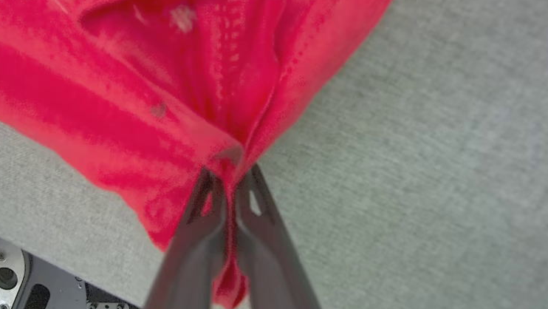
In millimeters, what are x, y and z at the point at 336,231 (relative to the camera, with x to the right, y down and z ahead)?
(21, 27, 132)

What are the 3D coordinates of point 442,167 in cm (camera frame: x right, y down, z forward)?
(5.5, 0.4, 12.6)

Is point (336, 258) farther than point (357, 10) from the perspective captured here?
Yes

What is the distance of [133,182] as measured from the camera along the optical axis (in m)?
0.121

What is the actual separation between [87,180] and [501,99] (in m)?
0.146

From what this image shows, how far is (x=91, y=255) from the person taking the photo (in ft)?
0.474

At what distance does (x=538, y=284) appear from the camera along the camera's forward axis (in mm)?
136

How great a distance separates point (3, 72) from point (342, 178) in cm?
12.3

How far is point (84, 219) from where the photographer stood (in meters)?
0.139

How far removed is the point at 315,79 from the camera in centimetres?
11.0

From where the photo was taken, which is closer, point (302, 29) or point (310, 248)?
point (302, 29)

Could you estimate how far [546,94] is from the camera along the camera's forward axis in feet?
0.397

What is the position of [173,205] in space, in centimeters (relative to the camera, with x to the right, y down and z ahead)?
(-3.5, 1.8, 12.4)

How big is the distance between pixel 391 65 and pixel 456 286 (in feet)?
0.268

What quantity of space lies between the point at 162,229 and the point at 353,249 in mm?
69

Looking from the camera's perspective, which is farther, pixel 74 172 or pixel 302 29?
pixel 74 172

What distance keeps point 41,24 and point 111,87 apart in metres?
0.031

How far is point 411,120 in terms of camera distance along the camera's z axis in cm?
12.2

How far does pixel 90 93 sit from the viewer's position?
0.380 feet

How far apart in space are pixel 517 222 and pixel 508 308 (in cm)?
3.3

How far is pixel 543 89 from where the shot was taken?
12.1 centimetres
